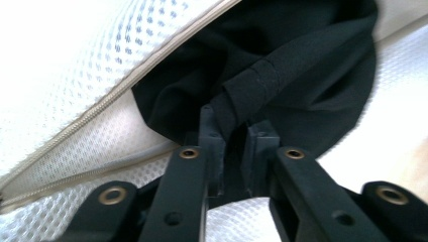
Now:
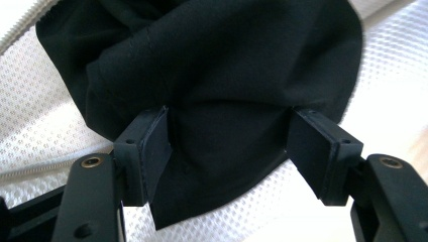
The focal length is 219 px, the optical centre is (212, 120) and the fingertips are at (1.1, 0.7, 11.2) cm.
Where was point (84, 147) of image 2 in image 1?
[144, 148]
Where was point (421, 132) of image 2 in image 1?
[422, 143]
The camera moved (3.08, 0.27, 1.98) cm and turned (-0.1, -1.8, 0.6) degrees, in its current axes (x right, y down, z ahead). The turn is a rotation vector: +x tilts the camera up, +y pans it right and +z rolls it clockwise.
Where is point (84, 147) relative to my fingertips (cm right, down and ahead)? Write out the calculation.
In image 1: (144, 148)
Lens distortion: small
Corrected for the turn = (144, 148) rotated by (0.1, 1.8, -0.6) degrees = (152, 148)
Parallax in x = 152 - 84 = 68 px
Pixels from centre = 152 - 212 = -60 px
Depth = (focal length * move right - pixels from centre * move ahead) / parallax = (219 * 3.08 - (-60) * 1.98) / 68 = (674.52 - (-118.8)) / 68 = 793.32 / 68 = 11.7 cm
Right of the camera = (x - centre x) * depth / focal length = (84 - 212) * 11.7 / 219 = -6.8 cm
Down from the camera = (y - centre y) * depth / focal length = (147 - 120) * 11.7 / 219 = 1.4 cm
Offset = (right, down, depth) - fingertips = (-6.8, 1.4, 11.7) - (1.1, 0.7, 11.2) = (-7.9, 0.7, 0.5) cm
Between the fingers? no
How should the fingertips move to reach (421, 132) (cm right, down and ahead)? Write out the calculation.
In image 1: (422, 143)
Lens distortion: small
Corrected for the turn = (422, 143) rotated by (0.1, 1.8, -0.6) degrees = (436, 141)
Parallax in x = 436 - 421 = 15 px
Pixels from centre = 436 - 212 = 224 px
Depth = (focal length * move right - pixels from centre * move ahead) / parallax = (219 * 3.08 - 224 * 1.98) / 15 = (674.52 - 443.52) / 15 = 231 / 15 = 15.4 cm
Right of the camera = (x - centre x) * depth / focal length = (421 - 212) * 15.4 / 219 = 14.7 cm
Down from the camera = (y - centre y) * depth / focal length = (132 - 120) * 15.4 / 219 = 0.8 cm
Offset = (right, down, depth) - fingertips = (14.7, 0.8, 15.4) - (1.1, 0.7, 11.2) = (13.6, 0.1, 4.2) cm
Between the fingers? no
